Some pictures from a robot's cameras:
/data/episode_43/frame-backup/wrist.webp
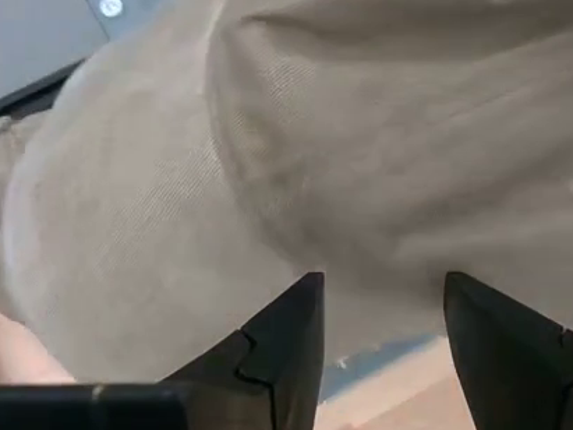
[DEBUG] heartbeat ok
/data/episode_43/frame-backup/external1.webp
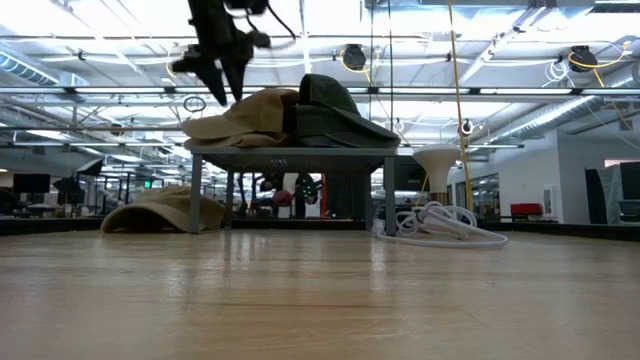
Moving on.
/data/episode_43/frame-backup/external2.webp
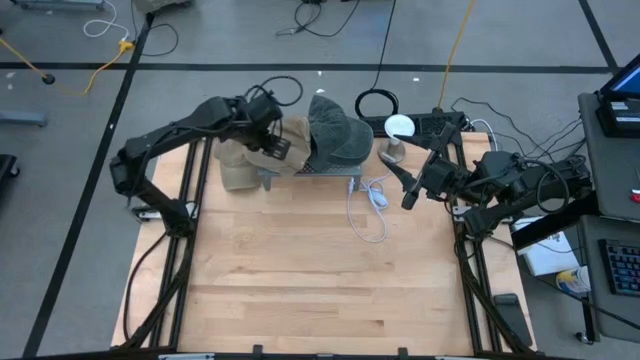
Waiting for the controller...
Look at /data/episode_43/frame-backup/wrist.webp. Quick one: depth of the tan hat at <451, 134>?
0.117 meters

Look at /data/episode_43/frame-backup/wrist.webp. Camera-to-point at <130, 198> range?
0.154 meters

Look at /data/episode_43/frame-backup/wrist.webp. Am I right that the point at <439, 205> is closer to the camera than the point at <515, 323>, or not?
no

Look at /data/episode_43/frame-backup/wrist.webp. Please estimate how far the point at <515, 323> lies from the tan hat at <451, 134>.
0.060 meters

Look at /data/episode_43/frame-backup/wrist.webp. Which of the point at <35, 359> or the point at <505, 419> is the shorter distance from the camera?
the point at <505, 419>

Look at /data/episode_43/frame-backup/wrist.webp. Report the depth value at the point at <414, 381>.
0.325 meters

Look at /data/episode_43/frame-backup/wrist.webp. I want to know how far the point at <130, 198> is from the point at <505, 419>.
0.126 meters

